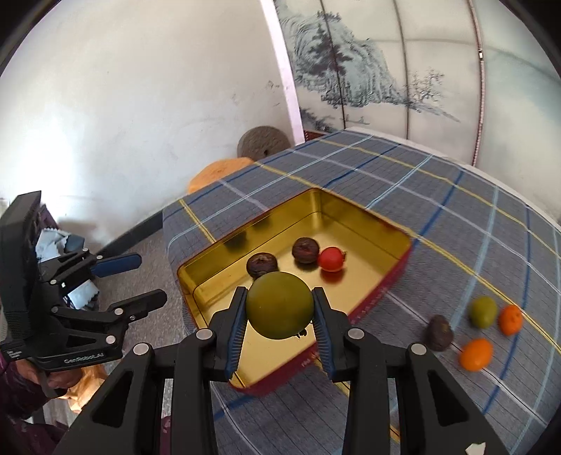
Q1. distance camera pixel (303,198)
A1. Around 31.9 centimeters.

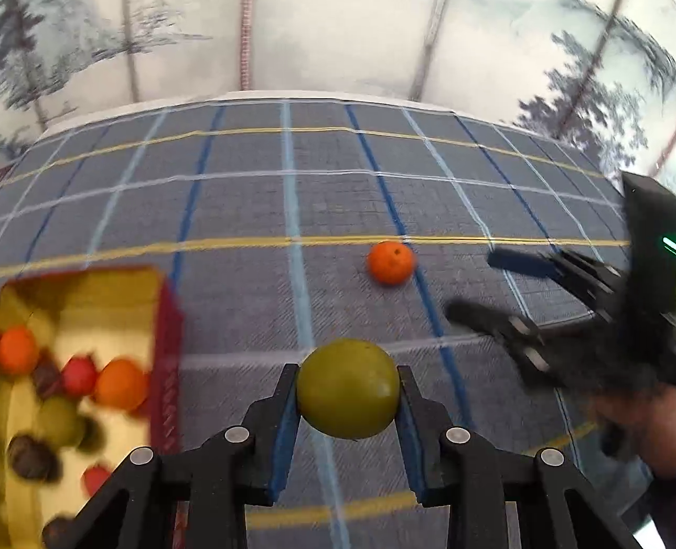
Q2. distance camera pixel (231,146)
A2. Around 37.7 centimeters.

